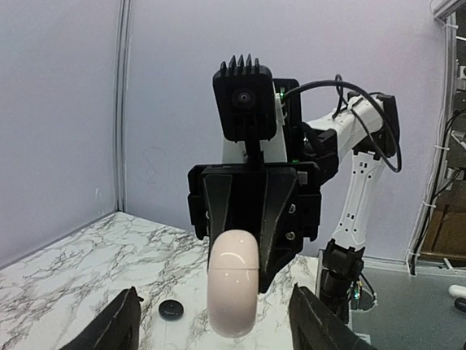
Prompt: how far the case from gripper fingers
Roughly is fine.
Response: around 0.01m

